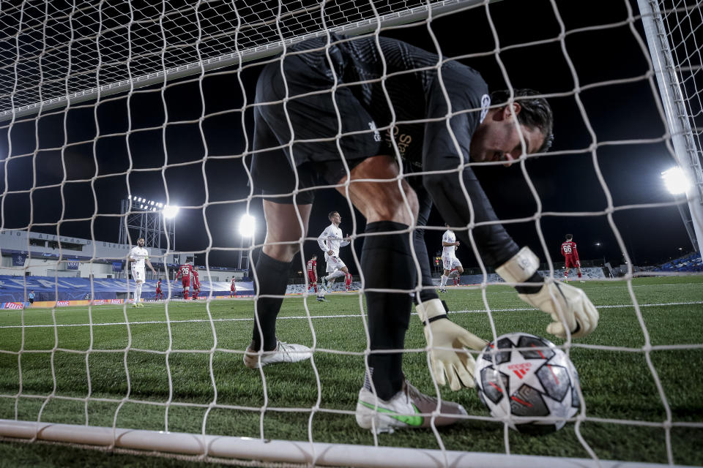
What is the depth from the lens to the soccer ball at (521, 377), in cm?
111.1
